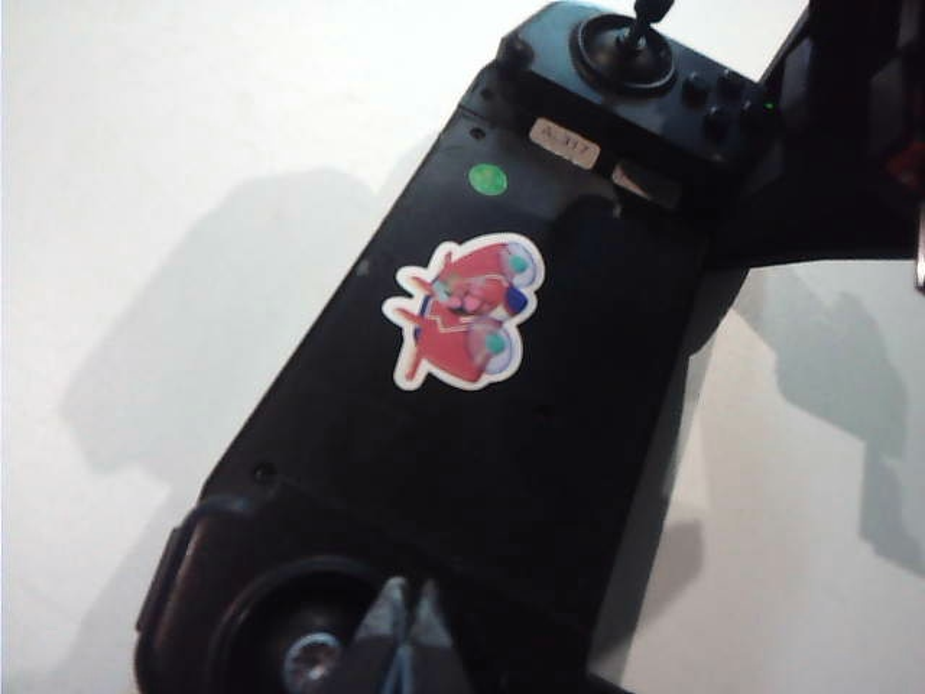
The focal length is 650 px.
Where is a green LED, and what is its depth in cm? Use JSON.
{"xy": [486, 177], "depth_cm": 16.9}
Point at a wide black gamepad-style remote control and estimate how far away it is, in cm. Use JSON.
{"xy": [451, 434], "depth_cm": 13.3}
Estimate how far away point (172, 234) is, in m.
0.165
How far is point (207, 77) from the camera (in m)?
0.187
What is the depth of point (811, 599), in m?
0.179
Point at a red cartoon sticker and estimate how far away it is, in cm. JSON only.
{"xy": [470, 300], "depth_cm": 15.0}
